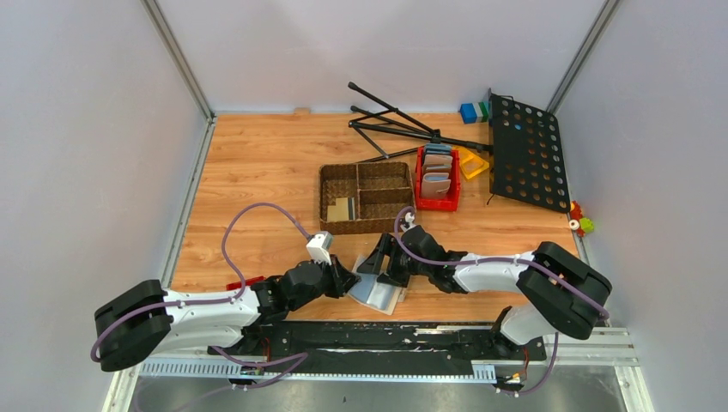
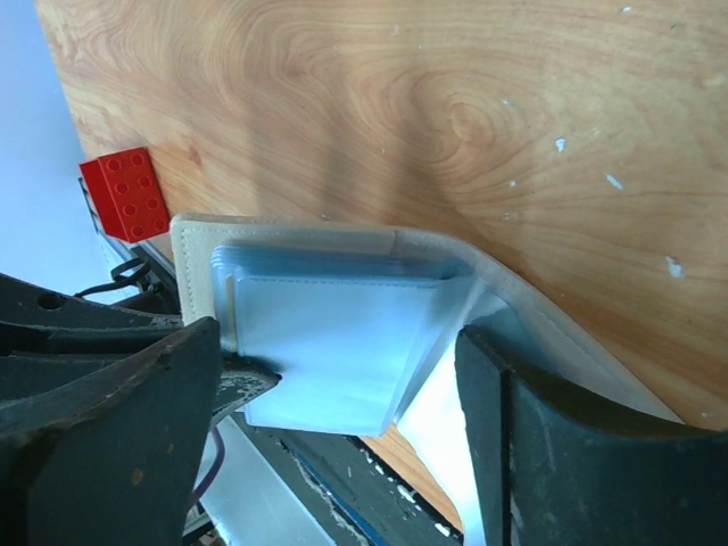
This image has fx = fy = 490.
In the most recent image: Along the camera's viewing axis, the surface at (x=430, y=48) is 12.6 cm out.
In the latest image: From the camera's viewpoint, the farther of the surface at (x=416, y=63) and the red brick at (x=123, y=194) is the red brick at (x=123, y=194).
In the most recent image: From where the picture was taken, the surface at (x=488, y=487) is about 11.3 cm away.
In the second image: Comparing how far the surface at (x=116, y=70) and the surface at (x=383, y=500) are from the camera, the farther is the surface at (x=116, y=70).
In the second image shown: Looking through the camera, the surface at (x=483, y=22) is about 11.1 cm away.
